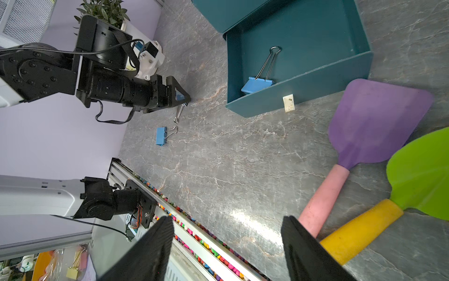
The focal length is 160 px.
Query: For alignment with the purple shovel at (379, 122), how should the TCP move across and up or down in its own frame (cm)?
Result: 17.4 to the right and 2.2 up
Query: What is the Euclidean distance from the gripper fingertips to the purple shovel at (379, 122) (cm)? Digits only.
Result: 20.5
